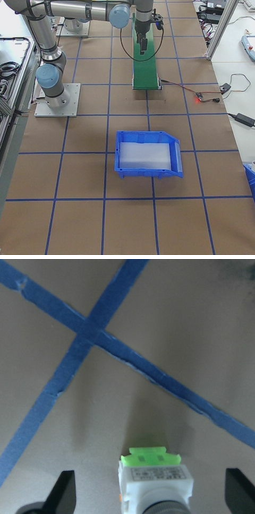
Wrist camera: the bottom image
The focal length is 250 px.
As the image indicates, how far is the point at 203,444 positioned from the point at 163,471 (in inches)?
1.71

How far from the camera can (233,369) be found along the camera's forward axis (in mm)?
152

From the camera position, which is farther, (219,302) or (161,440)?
(161,440)

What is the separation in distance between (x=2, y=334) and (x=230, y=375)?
0.13 meters

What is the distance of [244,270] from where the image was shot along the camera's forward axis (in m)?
0.14

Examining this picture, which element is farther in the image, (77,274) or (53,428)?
(53,428)

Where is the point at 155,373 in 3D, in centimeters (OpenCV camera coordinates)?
(1.7, -0.8, 14.5)

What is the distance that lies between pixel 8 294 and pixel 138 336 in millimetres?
70

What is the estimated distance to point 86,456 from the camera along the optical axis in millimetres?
154

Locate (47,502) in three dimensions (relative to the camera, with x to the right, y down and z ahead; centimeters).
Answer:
(-3.7, 5.3, 11.2)

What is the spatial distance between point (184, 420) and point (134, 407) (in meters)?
0.03

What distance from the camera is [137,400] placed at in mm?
149

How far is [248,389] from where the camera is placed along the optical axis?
157 millimetres

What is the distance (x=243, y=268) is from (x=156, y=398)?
0.09 metres

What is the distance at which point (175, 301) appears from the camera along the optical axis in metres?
0.14

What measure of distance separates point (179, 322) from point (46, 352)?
0.08m

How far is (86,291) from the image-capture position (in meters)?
0.13

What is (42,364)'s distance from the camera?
5.31 inches

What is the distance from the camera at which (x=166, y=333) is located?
13.9 centimetres

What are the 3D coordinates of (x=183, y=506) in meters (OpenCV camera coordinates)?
(0.027, 0.058, 0.119)

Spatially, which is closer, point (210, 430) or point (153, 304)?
point (153, 304)
